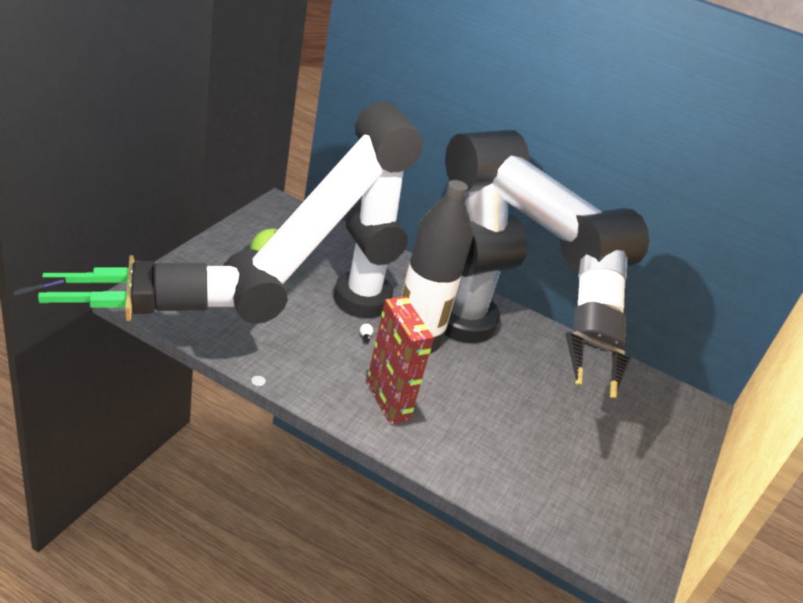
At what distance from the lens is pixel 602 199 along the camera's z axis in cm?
157.9

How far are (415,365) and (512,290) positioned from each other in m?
0.61

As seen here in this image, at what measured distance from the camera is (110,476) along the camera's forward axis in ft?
6.81

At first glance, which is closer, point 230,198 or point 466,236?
point 466,236

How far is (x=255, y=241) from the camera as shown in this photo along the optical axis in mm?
1488

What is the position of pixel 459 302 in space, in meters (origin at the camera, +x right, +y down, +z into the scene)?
(0.101, 0.002, 1.459)

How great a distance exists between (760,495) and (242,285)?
0.74 meters

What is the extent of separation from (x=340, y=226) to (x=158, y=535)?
93.0cm

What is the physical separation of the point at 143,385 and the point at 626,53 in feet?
4.38

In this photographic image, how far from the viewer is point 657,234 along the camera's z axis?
1560mm

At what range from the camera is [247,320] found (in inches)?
49.51

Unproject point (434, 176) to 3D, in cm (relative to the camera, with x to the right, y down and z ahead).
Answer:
(6.8, -26.2, 173.6)

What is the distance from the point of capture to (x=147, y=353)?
1.98 meters

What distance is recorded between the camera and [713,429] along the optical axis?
141.9 cm

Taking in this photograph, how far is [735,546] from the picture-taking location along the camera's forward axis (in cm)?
97.3

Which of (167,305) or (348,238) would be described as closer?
(167,305)

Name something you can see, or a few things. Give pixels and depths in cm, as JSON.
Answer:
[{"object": "plug", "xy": [36, 288], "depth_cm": 119.4}, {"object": "bulb", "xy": [366, 332], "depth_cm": 141.7}]

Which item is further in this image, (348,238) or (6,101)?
(348,238)
